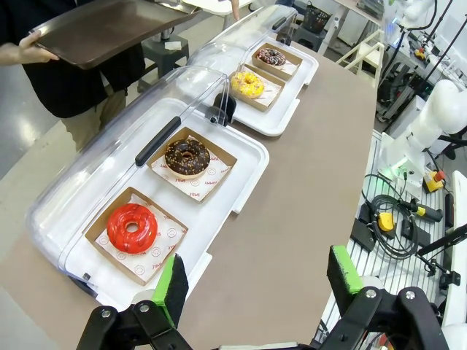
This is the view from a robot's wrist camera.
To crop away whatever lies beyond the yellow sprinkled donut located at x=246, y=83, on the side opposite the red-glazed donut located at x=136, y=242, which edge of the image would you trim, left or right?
right
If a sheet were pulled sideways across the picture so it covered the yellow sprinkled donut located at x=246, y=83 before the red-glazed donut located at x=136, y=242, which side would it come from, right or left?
right
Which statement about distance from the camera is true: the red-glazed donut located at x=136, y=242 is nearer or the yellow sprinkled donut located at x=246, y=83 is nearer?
the red-glazed donut is nearer
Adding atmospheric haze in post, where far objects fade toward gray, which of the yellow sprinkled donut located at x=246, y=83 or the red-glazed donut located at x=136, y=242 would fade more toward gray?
the yellow sprinkled donut
